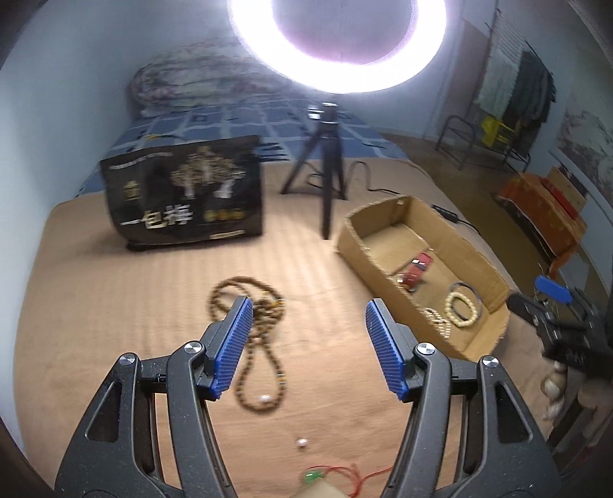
Can you see whether the tan bedspread at (114, 306) or the spot at pixel (149, 257) is farther from the camera?
Answer: The spot at pixel (149, 257), I'd say.
Can you see whether the spot at pixel (367, 224) or the spot at pixel (200, 284) is farther from the camera?
Answer: The spot at pixel (367, 224), I'd say.
Can you see whether the spot at pixel (183, 158) or the spot at pixel (459, 239) is farther from the camera?
Answer: The spot at pixel (459, 239), I'd say.
Can you see whether the spot at pixel (381, 321) or the spot at pixel (192, 289) is farther from the camera?
Answer: The spot at pixel (192, 289), I'd say.
Measure the spot at pixel (367, 224) to the tan bedspread at (114, 306), straight line. (Unit: centimetres)
Answer: About 39.6 cm apart.
